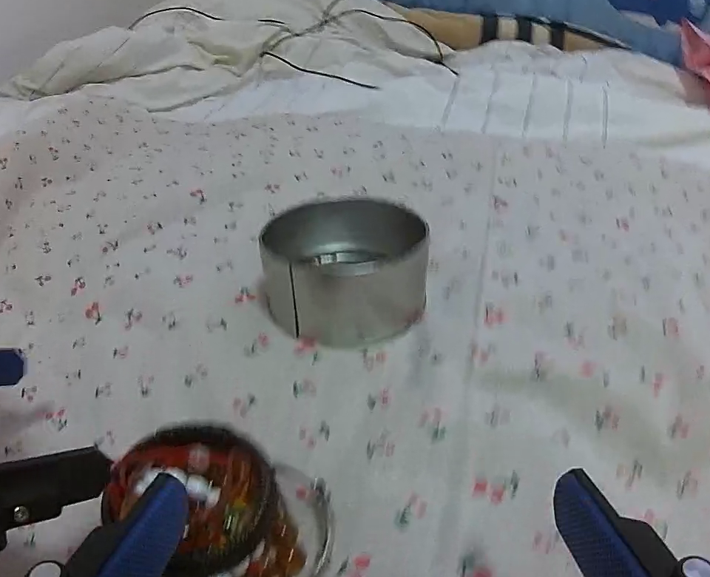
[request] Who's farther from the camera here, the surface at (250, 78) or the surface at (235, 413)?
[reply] The surface at (250, 78)
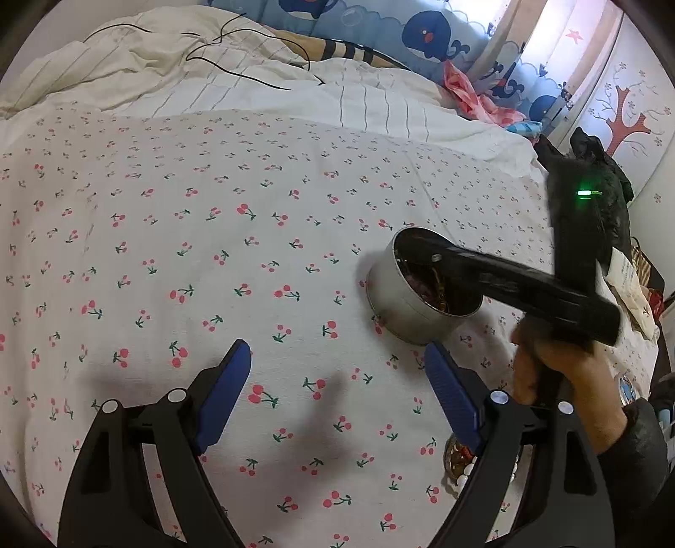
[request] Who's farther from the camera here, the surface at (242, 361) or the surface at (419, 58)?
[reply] The surface at (419, 58)
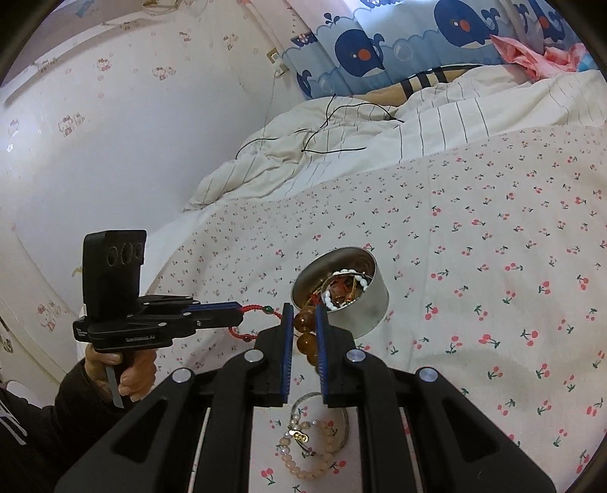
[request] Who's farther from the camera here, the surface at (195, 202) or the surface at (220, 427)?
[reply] The surface at (195, 202)
